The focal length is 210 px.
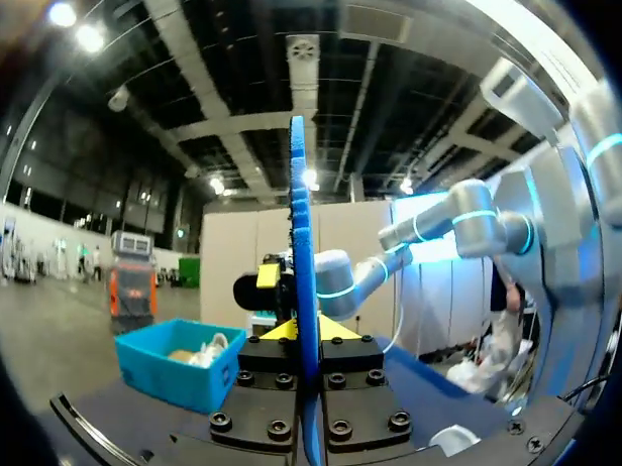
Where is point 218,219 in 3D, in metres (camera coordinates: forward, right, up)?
(2.660, -1.231, 0.183)

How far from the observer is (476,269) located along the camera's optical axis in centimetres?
211.1

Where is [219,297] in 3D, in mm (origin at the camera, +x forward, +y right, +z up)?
(2446, -1157, -810)

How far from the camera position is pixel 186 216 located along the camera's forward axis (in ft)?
24.941

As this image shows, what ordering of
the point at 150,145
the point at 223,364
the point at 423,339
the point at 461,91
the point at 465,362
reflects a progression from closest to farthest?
the point at 223,364, the point at 465,362, the point at 423,339, the point at 461,91, the point at 150,145

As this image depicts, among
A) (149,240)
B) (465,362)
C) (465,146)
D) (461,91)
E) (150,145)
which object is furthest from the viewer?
(150,145)

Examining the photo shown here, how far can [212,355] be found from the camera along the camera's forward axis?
1.582 ft

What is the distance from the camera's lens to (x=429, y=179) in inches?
297.16

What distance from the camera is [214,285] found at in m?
2.481

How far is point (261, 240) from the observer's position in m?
2.554

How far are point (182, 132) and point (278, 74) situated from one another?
12.242ft

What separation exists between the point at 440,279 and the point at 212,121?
6777mm

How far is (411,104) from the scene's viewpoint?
503.5cm

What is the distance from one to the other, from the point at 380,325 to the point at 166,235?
8.237m

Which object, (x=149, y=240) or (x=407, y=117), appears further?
(x=407, y=117)

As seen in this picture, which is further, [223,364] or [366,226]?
[366,226]

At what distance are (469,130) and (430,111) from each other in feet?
5.373

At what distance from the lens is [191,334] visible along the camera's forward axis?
2.120ft

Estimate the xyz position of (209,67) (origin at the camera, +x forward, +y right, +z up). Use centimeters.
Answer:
(368.2, -254.3, 417.4)

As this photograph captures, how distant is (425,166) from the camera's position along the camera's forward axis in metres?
6.954

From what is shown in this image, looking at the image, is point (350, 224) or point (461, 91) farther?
point (461, 91)

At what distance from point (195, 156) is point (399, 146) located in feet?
25.259

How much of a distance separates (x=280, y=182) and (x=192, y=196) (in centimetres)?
383.7
